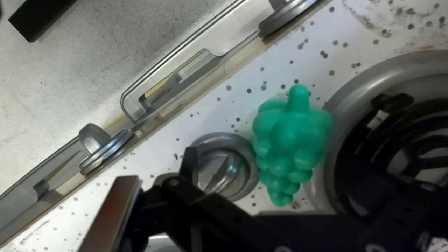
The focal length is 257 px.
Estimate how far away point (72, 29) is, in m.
0.684
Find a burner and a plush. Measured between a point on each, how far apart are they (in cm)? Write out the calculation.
Burner: pixel (416, 147), depth: about 14.2 cm
Plush: pixel (290, 140), depth: about 13.1 cm
Difference in the image plane: about 7.3 cm
Depth difference = 14.2 - 13.1 = 1.1 cm
Total distance = sqrt(difference in the image plane^2 + depth difference^2) = sqrt(7.3^2 + 1.1^2) = 7.4 cm
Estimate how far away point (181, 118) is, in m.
0.165
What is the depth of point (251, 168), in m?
0.166
